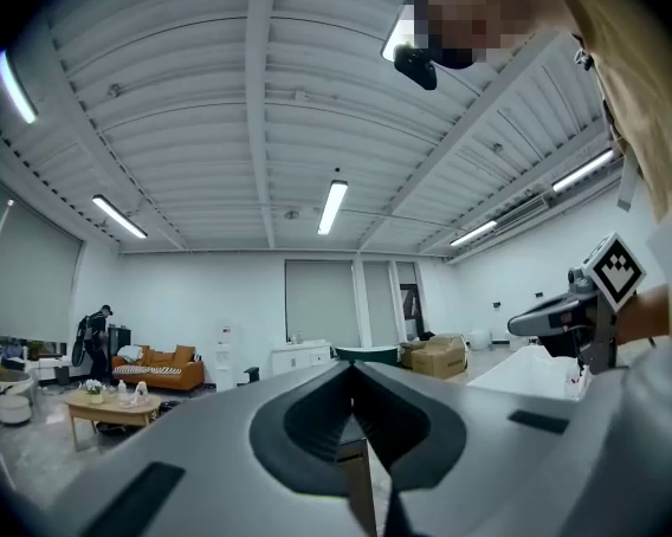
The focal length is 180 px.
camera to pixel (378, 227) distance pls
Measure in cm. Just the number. 309.2
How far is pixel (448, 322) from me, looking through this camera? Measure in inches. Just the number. 163.9
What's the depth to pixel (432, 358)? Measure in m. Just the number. 2.299
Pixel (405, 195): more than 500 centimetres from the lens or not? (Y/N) N
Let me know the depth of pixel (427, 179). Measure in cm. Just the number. 195.0
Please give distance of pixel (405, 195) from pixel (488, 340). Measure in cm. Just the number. 393.1
